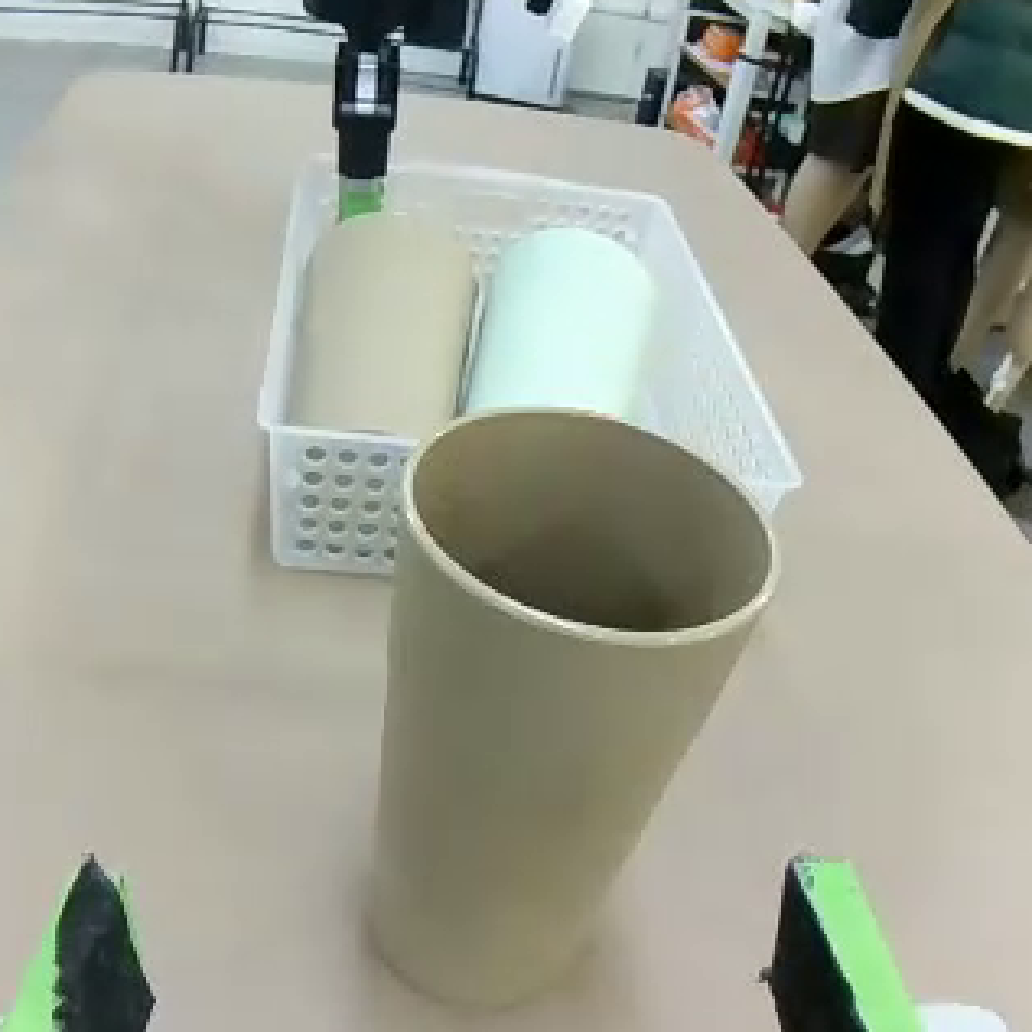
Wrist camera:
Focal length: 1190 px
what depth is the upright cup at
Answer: 24.2 centimeters.
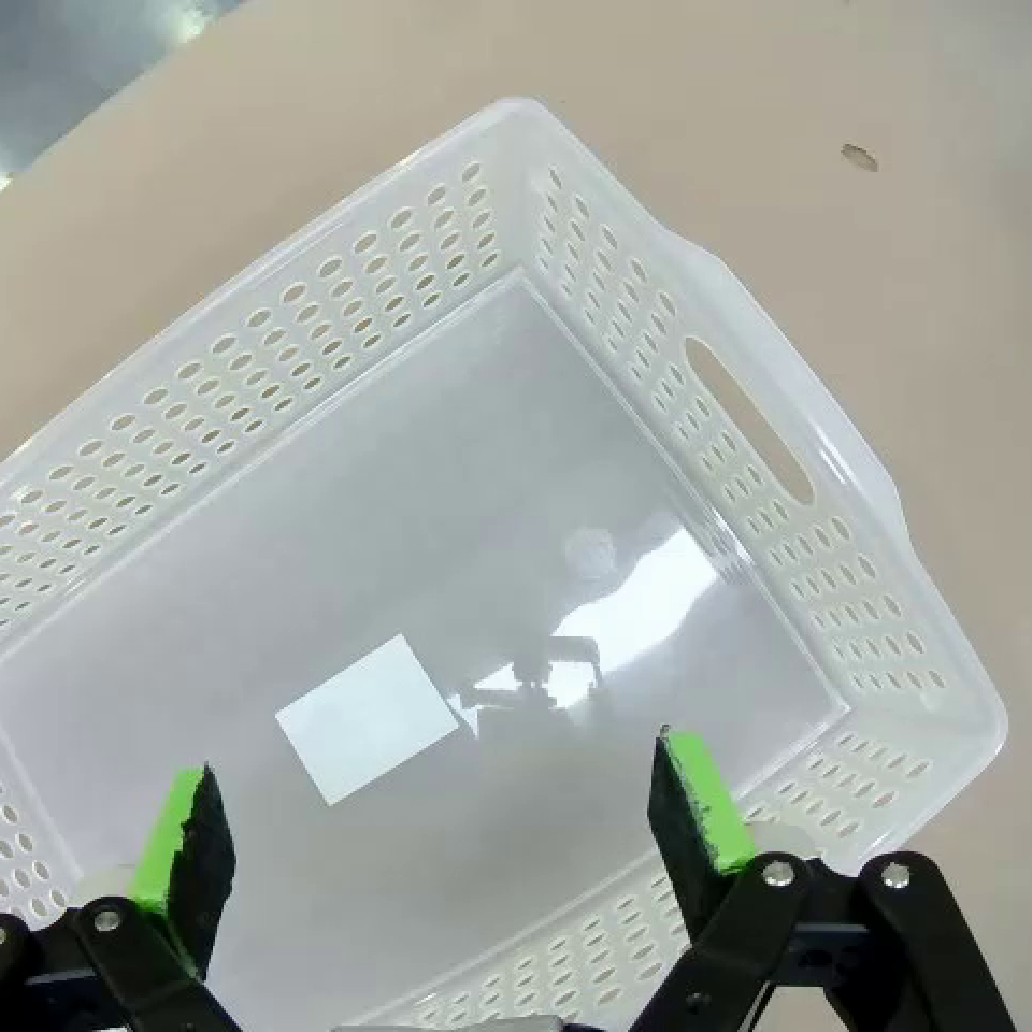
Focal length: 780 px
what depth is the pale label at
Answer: 24.1 centimeters.
